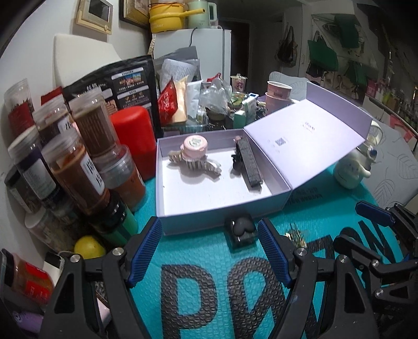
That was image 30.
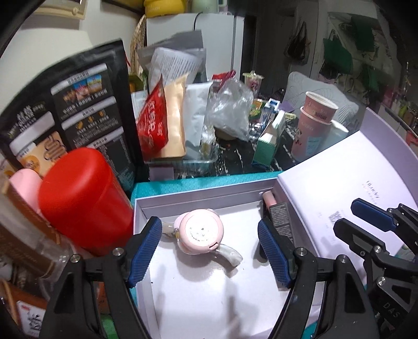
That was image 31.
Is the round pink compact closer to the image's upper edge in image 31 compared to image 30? no
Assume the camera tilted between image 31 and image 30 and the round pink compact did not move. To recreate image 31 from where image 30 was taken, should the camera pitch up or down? up
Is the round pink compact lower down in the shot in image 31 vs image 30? yes
